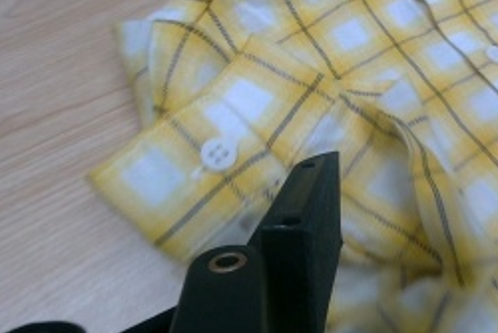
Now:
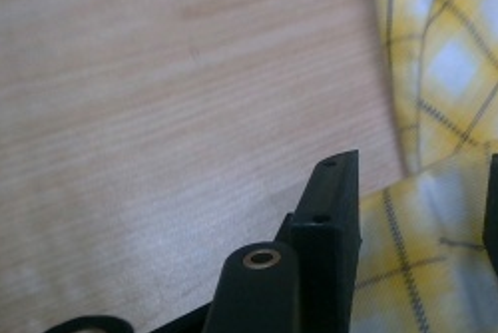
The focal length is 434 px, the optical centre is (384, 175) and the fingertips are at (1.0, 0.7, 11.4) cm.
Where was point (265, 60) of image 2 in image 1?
[57, 179]
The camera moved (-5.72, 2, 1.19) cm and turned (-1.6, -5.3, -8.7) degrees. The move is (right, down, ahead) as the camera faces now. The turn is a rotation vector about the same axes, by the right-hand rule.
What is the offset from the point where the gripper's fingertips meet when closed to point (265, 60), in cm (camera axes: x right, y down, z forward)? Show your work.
Match in image 1: (57, 179)
Lens distortion: small
Without the rotation = (57, 179) rotated by (1.6, 5.3, 8.7) degrees = (119, 123)
Parallax in x = 119 - 265 = -146 px
Pixels from centre = 119 - 384 = -265 px
Depth = (focal length * move right - pixels from centre * move ahead) / parallax = (434 * (-5.72) - (-265) * 1.19) / (-146) = (-2482.48 - (-315.35)) / (-146) = -2167.13 / (-146) = 14.8 cm
Right of the camera = (x - centre x) * depth / focal length = (265 - 384) * 14.8 / 434 = -4.1 cm
Down from the camera = (y - centre y) * depth / focal length = (60 - 175) * 14.8 / 434 = -3.9 cm
Offset = (right, down, depth) - fingertips = (-4.1, -3.9, 14.8) - (1.0, 0.7, 11.4) = (-5.1, -4.6, 3.4) cm
Between the fingers? no
